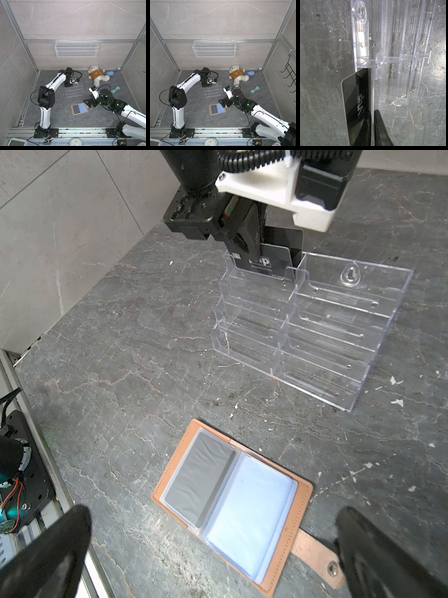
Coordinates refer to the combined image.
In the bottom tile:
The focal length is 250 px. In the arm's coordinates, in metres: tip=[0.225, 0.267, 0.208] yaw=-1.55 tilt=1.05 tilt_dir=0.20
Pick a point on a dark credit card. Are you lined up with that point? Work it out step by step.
Dark credit card: at (200, 479)
Spot straight below the gripper: (271, 529)
Gap right in the image ≈ -0.076 m
Gap up in the image ≈ 0.049 m
Image right, in the arm's axes = (cos(yaw), sin(yaw)) = (cos(-1.55), sin(-1.55)) = (0.021, -1.000)
Image up, in the arm's axes = (-sin(yaw), cos(yaw)) = (1.000, 0.021)
Move = gap right × image right + gap up × image up = -0.076 × (0.021, -1.000) + 0.049 × (1.000, 0.021) = (0.047, 0.077) m
Goal = tip + move = (0.225, 0.267) + (0.047, 0.077) = (0.272, 0.344) m
Length of the move = √(0.047² + 0.077²) = 0.090 m
Lined up (within 0.02 m)? 0.090 ≥ 0.02, so no
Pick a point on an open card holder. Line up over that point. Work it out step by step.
Open card holder: at (301, 491)
Spot straight below the gripper: (271, 529)
Gap right in the image ≈ 0.035 m
Gap up in the image ≈ 0.030 m
Image right, in the arm's axes = (cos(yaw), sin(yaw)) = (cos(-1.55), sin(-1.55)) = (0.021, -1.000)
Image up, in the arm's axes = (-sin(yaw), cos(yaw)) = (1.000, 0.021)
Move = gap right × image right + gap up × image up = 0.035 × (0.021, -1.000) + 0.030 × (1.000, 0.021) = (0.031, -0.034) m
Goal = tip + move = (0.225, 0.267) + (0.031, -0.034) = (0.256, 0.233) m
Length of the move = √(0.031² + (-0.034)²) = 0.046 m
Lined up before the move (within 0.02 m)? 0.046 ≥ 0.02, so no
